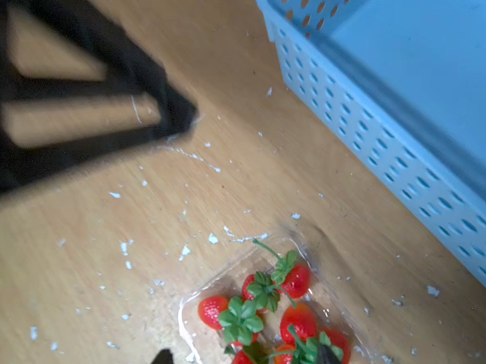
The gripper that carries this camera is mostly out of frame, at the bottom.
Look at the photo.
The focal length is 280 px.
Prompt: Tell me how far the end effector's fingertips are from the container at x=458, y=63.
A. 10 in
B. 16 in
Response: A

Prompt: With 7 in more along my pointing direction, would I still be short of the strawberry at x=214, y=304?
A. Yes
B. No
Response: B

